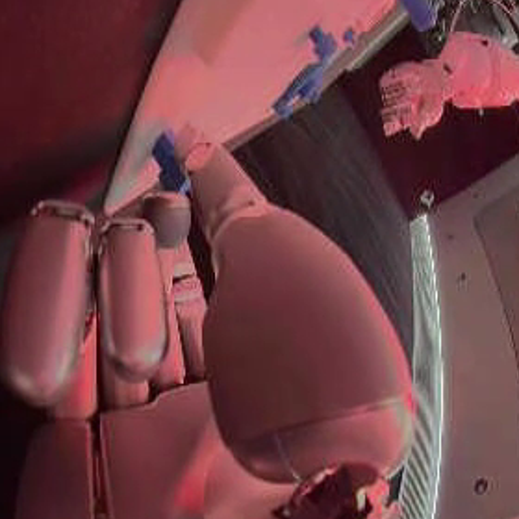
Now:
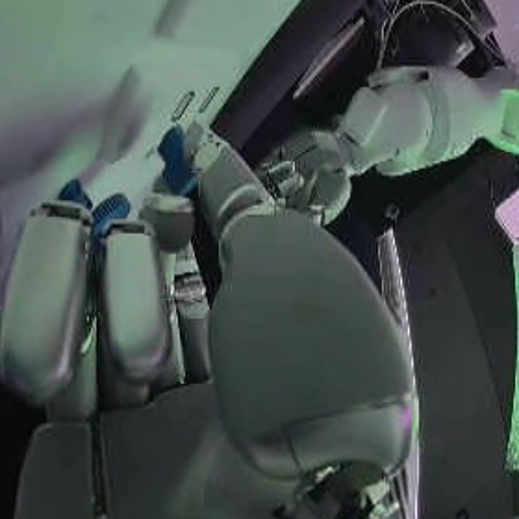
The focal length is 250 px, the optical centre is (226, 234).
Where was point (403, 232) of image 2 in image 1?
[436, 220]
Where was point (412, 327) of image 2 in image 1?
[442, 309]
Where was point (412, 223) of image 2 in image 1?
[445, 212]
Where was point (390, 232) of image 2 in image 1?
[424, 217]
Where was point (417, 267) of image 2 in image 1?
[449, 253]
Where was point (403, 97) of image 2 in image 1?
[472, 52]
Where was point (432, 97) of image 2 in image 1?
[489, 57]
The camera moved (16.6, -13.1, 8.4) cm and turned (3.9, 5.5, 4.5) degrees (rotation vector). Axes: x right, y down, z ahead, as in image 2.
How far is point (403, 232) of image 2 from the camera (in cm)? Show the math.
Match in image 1: (436, 220)
Lens distortion: too large to triangulate
Estimated depth ≈ 232.5 cm
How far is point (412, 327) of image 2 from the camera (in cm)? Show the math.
Match in image 1: (442, 309)
Lens distortion: too large to triangulate
Estimated depth ≈ 158.3 cm
